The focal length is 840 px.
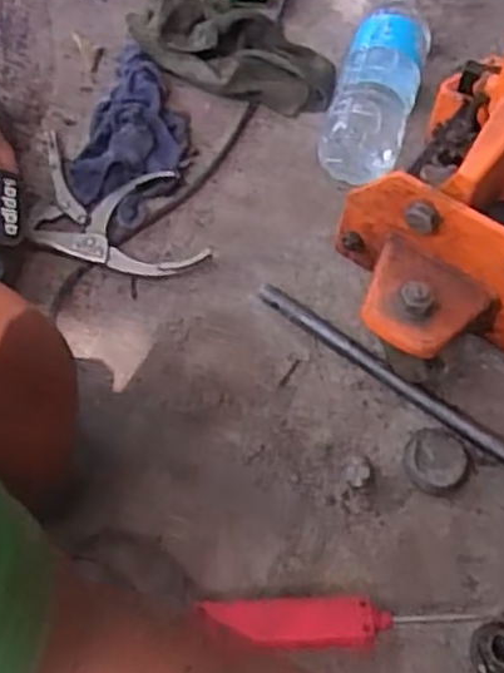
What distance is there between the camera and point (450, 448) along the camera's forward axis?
698 millimetres

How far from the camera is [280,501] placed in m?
0.69

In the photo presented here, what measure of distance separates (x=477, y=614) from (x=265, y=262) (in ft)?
1.11

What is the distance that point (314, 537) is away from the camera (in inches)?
26.79

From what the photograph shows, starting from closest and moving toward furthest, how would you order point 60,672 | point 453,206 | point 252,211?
point 60,672, point 453,206, point 252,211

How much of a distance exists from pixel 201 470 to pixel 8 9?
596 millimetres

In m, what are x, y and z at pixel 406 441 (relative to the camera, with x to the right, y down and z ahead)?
(0.127, 0.084, 0.706)

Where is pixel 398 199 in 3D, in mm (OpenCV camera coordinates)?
(117, -110, 668)

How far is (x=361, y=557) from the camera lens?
0.67m

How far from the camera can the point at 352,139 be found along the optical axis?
78.1cm

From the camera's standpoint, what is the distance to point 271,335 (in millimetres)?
755

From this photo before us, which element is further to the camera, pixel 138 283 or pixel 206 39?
pixel 206 39

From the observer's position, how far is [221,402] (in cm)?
71.7

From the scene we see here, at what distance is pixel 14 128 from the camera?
0.84 metres

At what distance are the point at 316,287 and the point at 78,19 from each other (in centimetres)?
43.6

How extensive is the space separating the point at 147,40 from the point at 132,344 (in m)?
0.35

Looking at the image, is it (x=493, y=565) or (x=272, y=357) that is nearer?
(x=493, y=565)

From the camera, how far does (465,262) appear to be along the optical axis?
66.9cm

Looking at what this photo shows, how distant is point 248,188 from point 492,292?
27.3 cm

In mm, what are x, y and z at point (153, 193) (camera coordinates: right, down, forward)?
(-95, -138, 804)

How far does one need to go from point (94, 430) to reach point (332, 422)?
196 millimetres

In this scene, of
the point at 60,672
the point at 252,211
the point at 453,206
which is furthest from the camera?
the point at 252,211

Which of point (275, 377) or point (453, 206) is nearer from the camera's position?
point (453, 206)
